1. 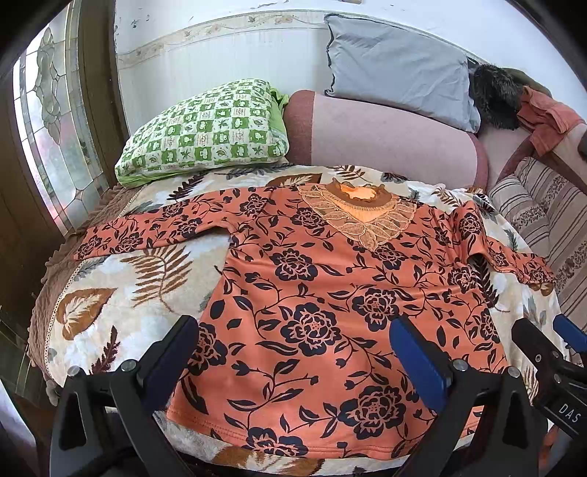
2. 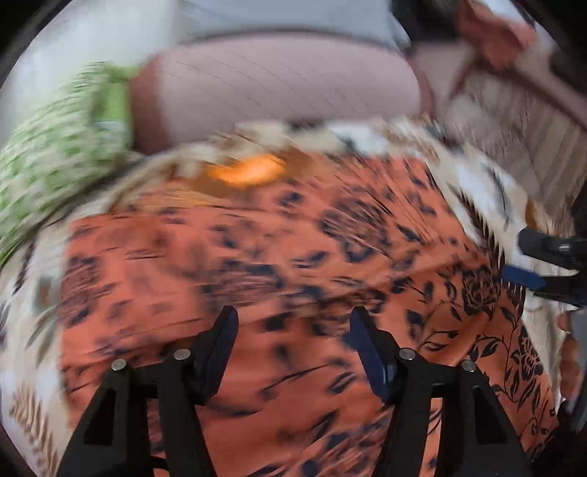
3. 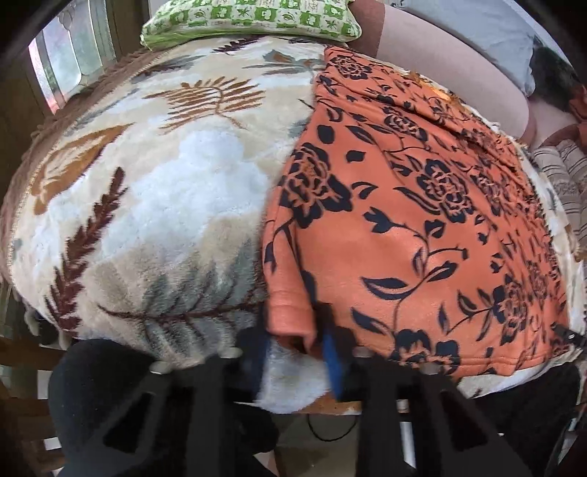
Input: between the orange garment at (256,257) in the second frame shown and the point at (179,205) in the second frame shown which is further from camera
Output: Of the orange garment at (256,257) in the second frame shown and the point at (179,205) in the second frame shown, the one with the larger depth is the point at (179,205) in the second frame shown.
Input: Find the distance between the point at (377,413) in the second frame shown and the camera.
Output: The point at (377,413) in the second frame shown appears at a camera distance of 12.7 cm.
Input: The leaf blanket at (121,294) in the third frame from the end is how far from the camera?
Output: Looking through the camera, the leaf blanket at (121,294) in the third frame from the end is about 29.8 cm away.
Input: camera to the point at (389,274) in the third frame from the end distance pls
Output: The depth of the point at (389,274) in the third frame from the end is 35.4 cm.
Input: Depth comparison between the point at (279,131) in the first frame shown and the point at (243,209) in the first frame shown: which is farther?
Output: In terms of distance to the camera, between the point at (279,131) in the first frame shown and the point at (243,209) in the first frame shown the larger belongs to the point at (279,131) in the first frame shown.
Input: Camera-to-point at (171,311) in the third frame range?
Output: The camera's distance to the point at (171,311) in the third frame comes out to 12.0 cm.
